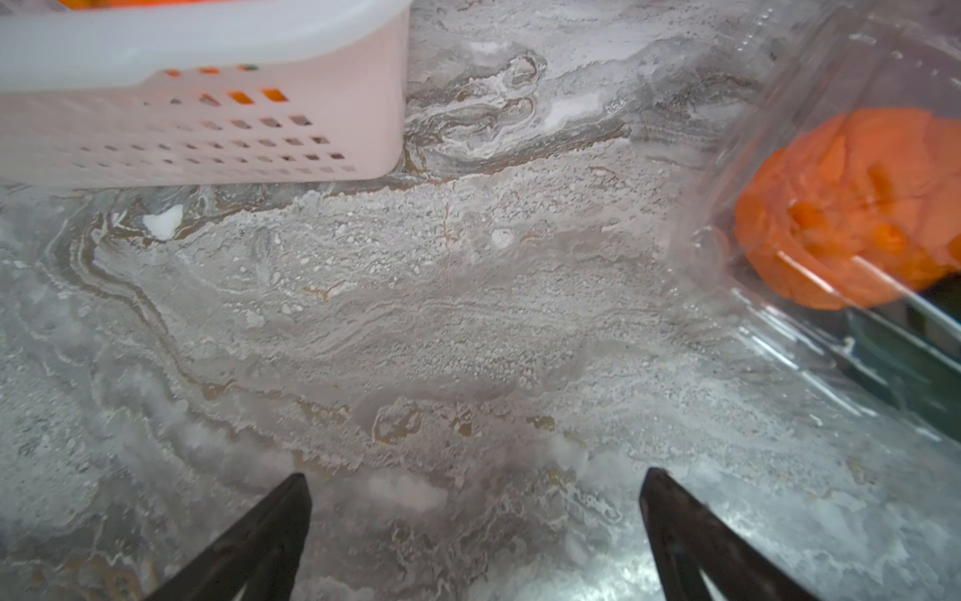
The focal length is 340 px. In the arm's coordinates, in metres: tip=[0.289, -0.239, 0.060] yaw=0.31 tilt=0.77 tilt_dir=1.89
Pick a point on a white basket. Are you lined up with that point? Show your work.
White basket: at (238, 90)
Where the gripper would land if it went straight down: (479, 460)
Error right in the image ≈ -0.070 m
Error up in the image ≈ 0.103 m
Image right, in the arm's axes = (cos(yaw), sin(yaw)) = (cos(0.31), sin(0.31)) = (0.952, 0.305)
Image up, in the arm's axes = (-sin(yaw), cos(yaw)) = (-0.305, 0.952)
Move = error right × image right + error up × image up = -0.070 × (0.952, 0.305) + 0.103 × (-0.305, 0.952) = (-0.098, 0.077) m
Target = tip + move = (0.289, -0.239) + (-0.098, 0.077) = (0.191, -0.162) m
Distance to move = √((-0.098)² + 0.077²) = 0.125 m
Lined up (within 0.02 m)? 0.125 ≥ 0.02, so no
